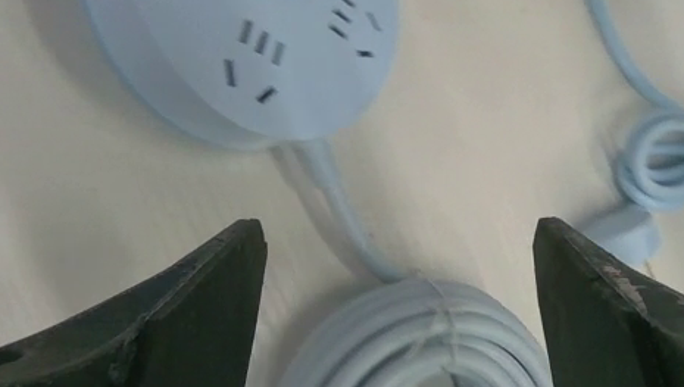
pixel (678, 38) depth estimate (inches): 14
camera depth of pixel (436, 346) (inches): 8
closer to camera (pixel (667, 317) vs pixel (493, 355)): pixel (667, 317)
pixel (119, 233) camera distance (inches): 8
